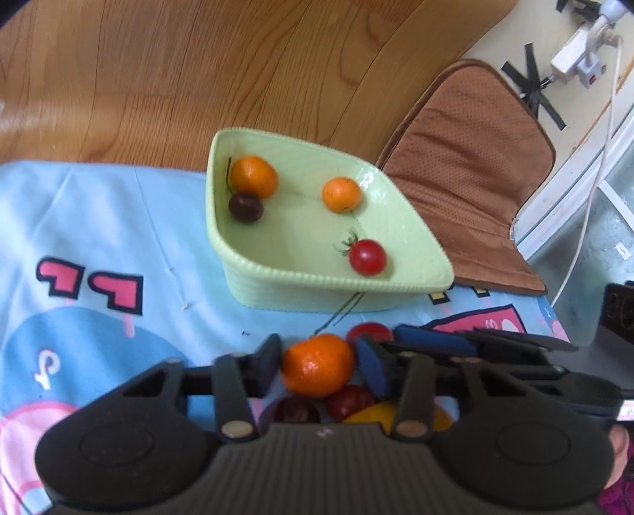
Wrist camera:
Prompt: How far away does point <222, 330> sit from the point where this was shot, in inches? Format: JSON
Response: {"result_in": 6.2}

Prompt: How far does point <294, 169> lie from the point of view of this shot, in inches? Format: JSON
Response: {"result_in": 10.5}

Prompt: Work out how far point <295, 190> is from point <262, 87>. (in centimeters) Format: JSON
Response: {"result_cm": 11.2}

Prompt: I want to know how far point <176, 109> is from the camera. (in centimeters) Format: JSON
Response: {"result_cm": 23.1}

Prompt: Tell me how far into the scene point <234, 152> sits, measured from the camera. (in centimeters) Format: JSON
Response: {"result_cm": 22.8}

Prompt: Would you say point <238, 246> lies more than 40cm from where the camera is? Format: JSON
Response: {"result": false}

